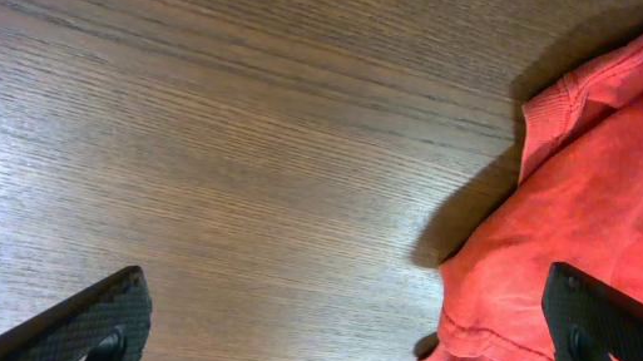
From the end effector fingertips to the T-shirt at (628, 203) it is 148 millimetres.
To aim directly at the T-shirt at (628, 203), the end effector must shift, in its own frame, down.
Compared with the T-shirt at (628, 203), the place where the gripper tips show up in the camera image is lower.
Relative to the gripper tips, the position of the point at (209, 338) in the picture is lower.
